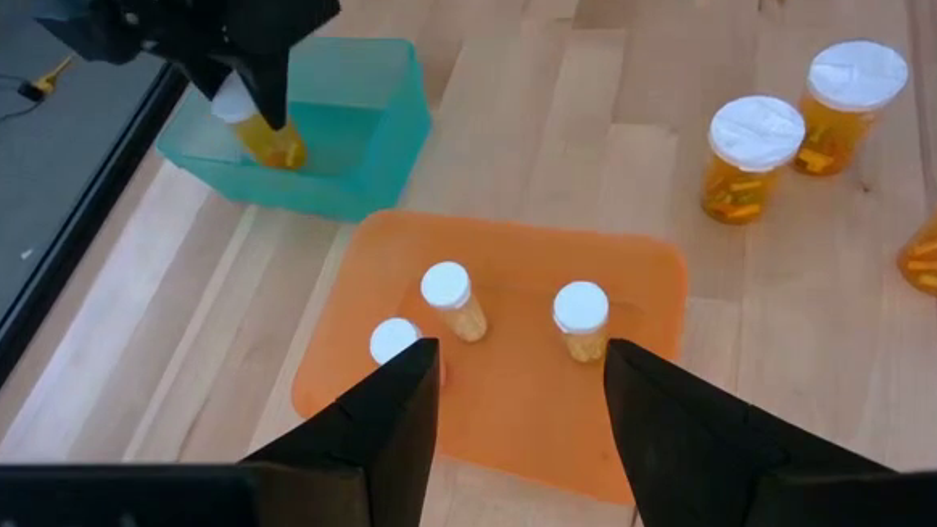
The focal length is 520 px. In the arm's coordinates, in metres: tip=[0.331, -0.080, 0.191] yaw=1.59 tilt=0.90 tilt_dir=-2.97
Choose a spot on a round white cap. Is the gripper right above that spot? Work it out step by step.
Round white cap: at (582, 300)
Where the gripper would land: (564, 505)
Error right in the picture ≈ 0.019 m
Error up in the picture ≈ 0.085 m
Picture right, in the arm's axes = (cos(yaw), sin(yaw)) = (cos(1.59), sin(1.59)) = (-0.019, 1.000)
Picture up, in the arm's axes = (-sin(yaw), cos(yaw)) = (-1.000, -0.019)
Move = error right * picture right + error up * picture up = 0.019 * (-0.019, 1.000) + 0.085 * (-1.000, -0.019) = (-0.085, 0.017) m
Goal = tip + move = (0.331, -0.080) + (-0.085, 0.017) = (0.246, -0.063) m
Distance to move = sqrt((-0.085)^2 + 0.017^2) = 0.087 m
Lined up (within 0.02 m)? 0.087 >= 0.02, so no
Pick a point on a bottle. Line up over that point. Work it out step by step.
Bottle: at (755, 131)
Where the gripper would land: (564, 505)
Error right in the picture ≈ 0.120 m
Error up in the picture ≈ 0.172 m
Picture right, in the arm's axes = (cos(yaw), sin(yaw)) = (cos(1.59), sin(1.59)) = (-0.019, 1.000)
Picture up, in the arm's axes = (-sin(yaw), cos(yaw)) = (-1.000, -0.019)
Move = error right * picture right + error up * picture up = 0.120 * (-0.019, 1.000) + 0.172 * (-1.000, -0.019) = (-0.174, 0.117) m
Goal = tip + move = (0.331, -0.080) + (-0.174, 0.117) = (0.157, 0.037) m
Distance to move = sqrt((-0.174)^2 + 0.117^2) = 0.210 m
Lined up before the move (within 0.02 m)? 0.210 >= 0.02, so no
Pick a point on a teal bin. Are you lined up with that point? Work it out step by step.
Teal bin: at (356, 95)
Where the gripper would land: (564, 505)
Error right in the picture ≈ -0.146 m
Error up in the picture ≈ 0.323 m
Picture right, in the arm's axes = (cos(yaw), sin(yaw)) = (cos(1.59), sin(1.59)) = (-0.019, 1.000)
Picture up, in the arm's axes = (-sin(yaw), cos(yaw)) = (-1.000, -0.019)
Move = error right * picture right + error up * picture up = -0.146 * (-0.019, 1.000) + 0.323 * (-1.000, -0.019) = (-0.320, -0.152) m
Goal = tip + move = (0.331, -0.080) + (-0.320, -0.152) = (0.011, -0.232) m
Distance to move = sqrt((-0.320)^2 + (-0.152)^2) = 0.354 m
Lined up (within 0.02 m)? 0.354 >= 0.02, so no
